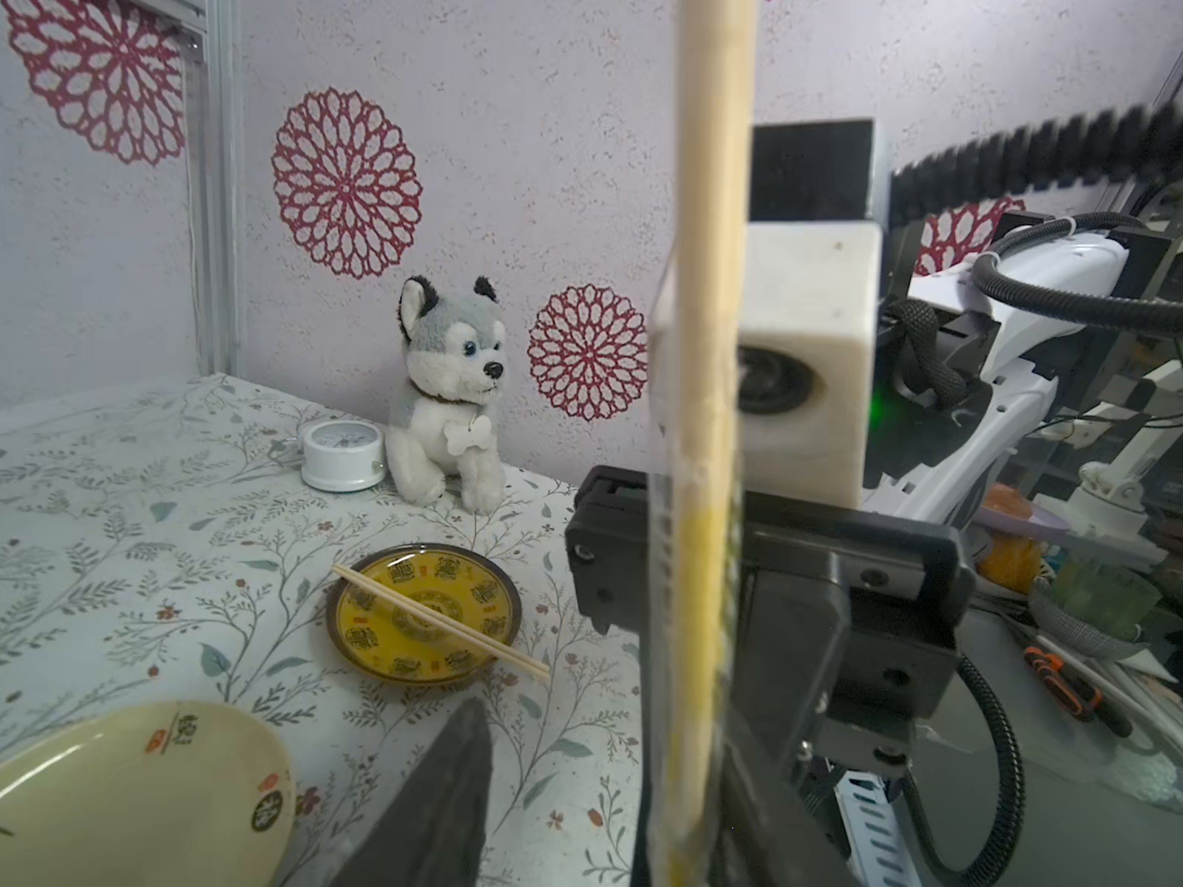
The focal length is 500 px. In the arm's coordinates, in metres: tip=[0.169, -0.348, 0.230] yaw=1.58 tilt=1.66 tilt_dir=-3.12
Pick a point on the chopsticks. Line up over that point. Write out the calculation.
Chopsticks: at (439, 622)
Going straight down, the gripper lands: below the picture
Error right in the picture ≈ -0.084 m
Error up in the picture ≈ 0.248 m
Picture right, in the arm's axes = (cos(yaw), sin(yaw)) = (cos(1.58), sin(1.58)) = (-0.009, 1.000)
Picture up, in the arm's axes = (-sin(yaw), cos(yaw)) = (-1.000, -0.009)
Move = error right × picture right + error up × picture up = -0.084 × (-0.009, 1.000) + 0.248 × (-1.000, -0.009) = (-0.247, -0.086) m
Target = tip + move = (0.169, -0.348) + (-0.247, -0.086) = (-0.078, -0.434) m
Distance to move = √((-0.247)² + (-0.086)²) = 0.262 m
Lined up before the move (within 0.02 m)? 0.262 ≥ 0.02, so no
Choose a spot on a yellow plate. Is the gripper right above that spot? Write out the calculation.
Yellow plate: at (358, 616)
Going straight down, the gripper lands: below the picture
Error right in the picture ≈ -0.150 m
Error up in the picture ≈ 0.256 m
Picture right, in the arm's axes = (cos(yaw), sin(yaw)) = (cos(1.58), sin(1.58)) = (-0.009, 1.000)
Picture up, in the arm's axes = (-sin(yaw), cos(yaw)) = (-1.000, -0.009)
Move = error right × picture right + error up × picture up = -0.150 × (-0.009, 1.000) + 0.256 × (-1.000, -0.009) = (-0.255, -0.152) m
Target = tip + move = (0.169, -0.348) + (-0.255, -0.152) = (-0.086, -0.500) m
Distance to move = √((-0.255)² + (-0.152)²) = 0.297 m
Lined up (within 0.02 m)? 0.297 ≥ 0.02, so no
